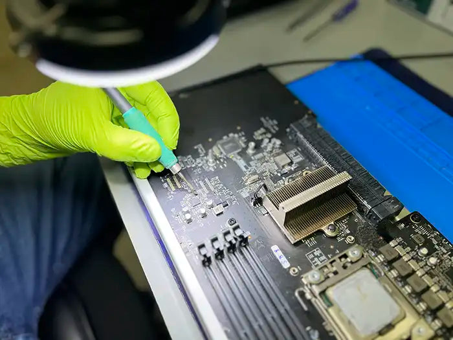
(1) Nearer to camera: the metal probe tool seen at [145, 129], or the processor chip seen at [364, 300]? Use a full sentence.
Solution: Comparing the metal probe tool seen at [145, 129] with the processor chip seen at [364, 300], the nearer to the camera is the processor chip.
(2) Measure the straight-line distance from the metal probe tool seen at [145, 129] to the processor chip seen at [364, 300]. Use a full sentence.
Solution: The distance of the metal probe tool seen at [145, 129] from the processor chip seen at [364, 300] is about 6.7 inches.
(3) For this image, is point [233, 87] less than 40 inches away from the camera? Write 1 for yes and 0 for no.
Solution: 1
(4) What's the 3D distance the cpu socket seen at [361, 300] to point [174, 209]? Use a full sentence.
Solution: The 3D distance between the cpu socket seen at [361, 300] and point [174, 209] comes to 5.1 inches.
